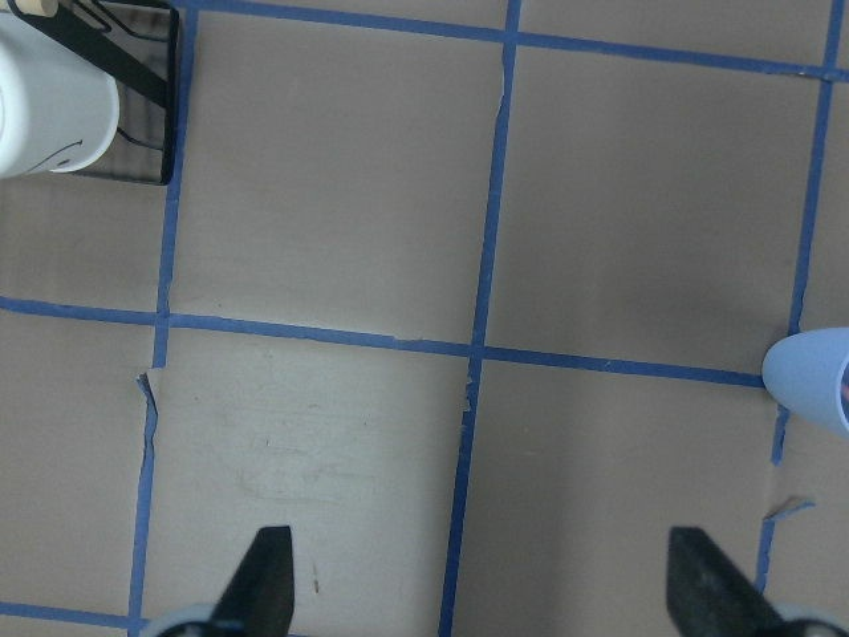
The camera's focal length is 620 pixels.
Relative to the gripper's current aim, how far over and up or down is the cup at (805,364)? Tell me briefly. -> Adjust 0.238 meters right and 0.000 meters up.
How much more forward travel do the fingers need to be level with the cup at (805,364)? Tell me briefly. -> Looks like 0.253 meters.
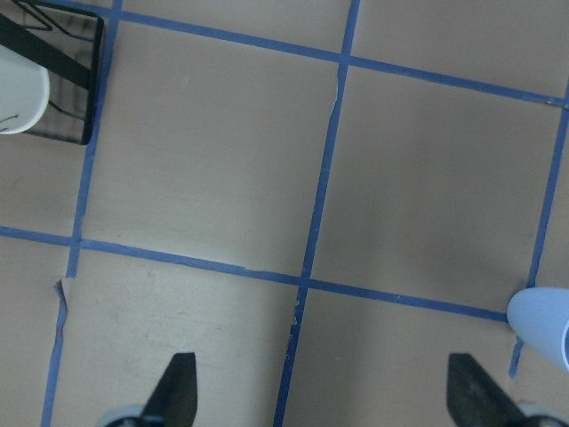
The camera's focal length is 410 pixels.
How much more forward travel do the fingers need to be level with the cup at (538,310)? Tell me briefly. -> Looks like 0.222 meters.
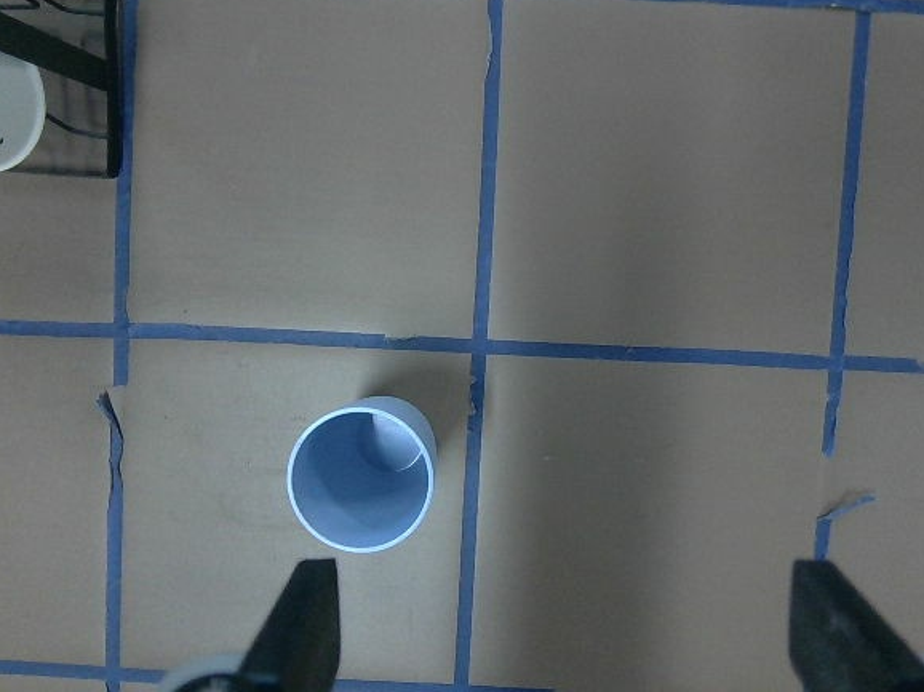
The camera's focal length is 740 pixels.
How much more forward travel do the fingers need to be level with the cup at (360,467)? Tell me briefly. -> Looks like 0.324 meters.
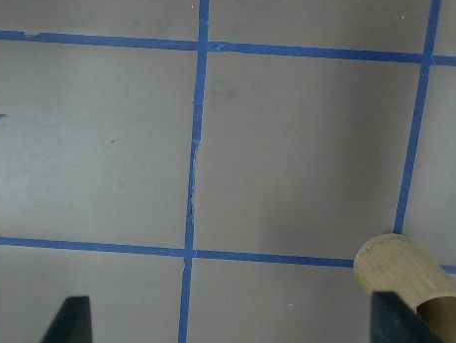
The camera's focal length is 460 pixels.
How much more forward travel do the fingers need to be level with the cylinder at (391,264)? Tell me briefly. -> Looks like 0.303 meters.
